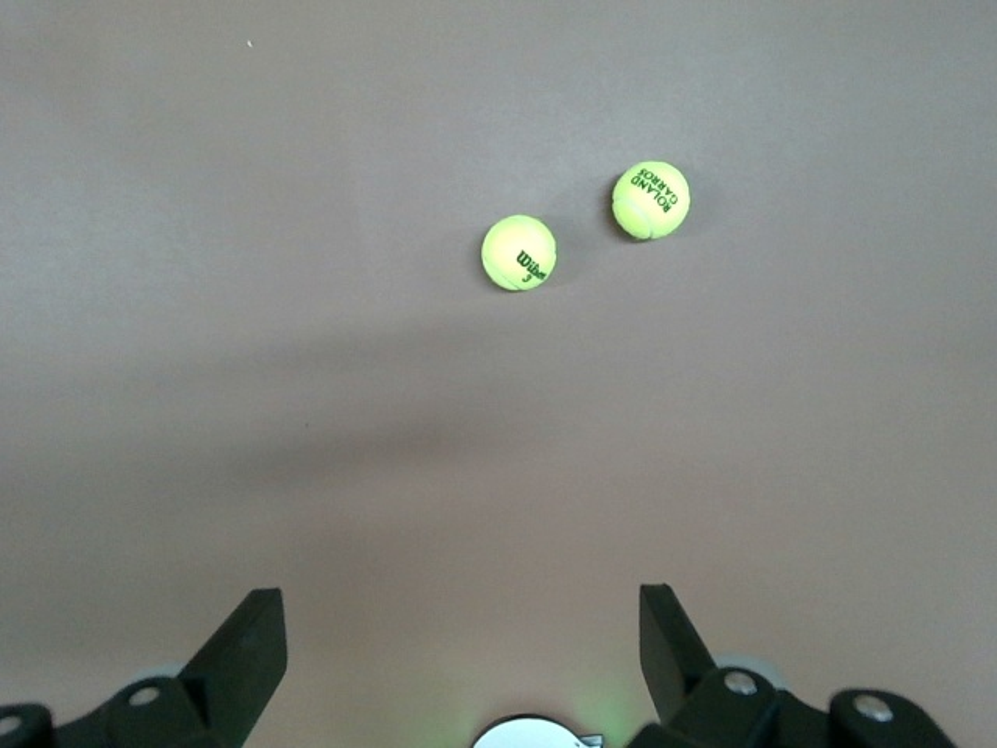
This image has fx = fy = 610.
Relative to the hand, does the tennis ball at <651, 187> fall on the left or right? Right
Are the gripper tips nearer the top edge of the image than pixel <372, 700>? Yes
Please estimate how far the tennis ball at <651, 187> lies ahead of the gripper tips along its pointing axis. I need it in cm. 37.6 centimetres
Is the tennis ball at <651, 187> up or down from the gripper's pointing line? Up
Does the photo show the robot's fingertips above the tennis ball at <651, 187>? No
